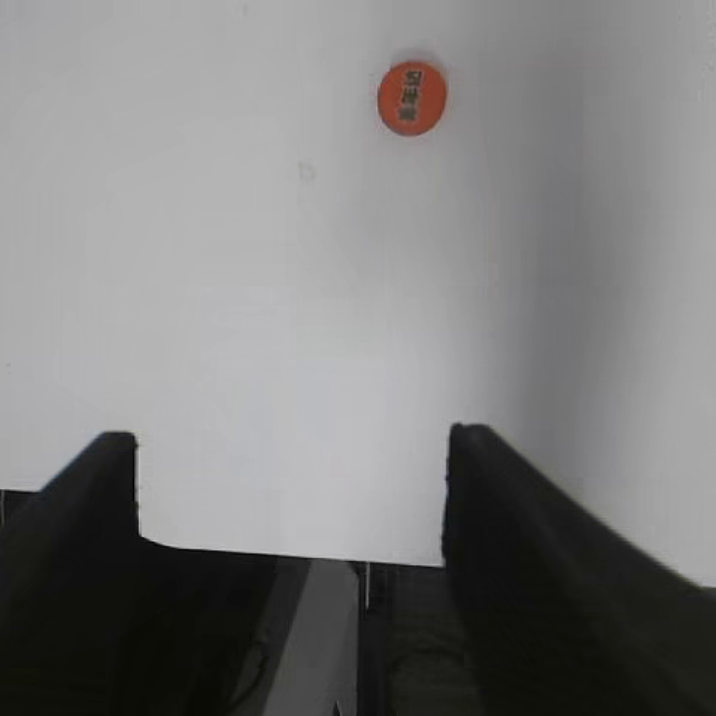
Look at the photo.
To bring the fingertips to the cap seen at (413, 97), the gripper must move 56mm to the right, 34mm up and 225mm forward.
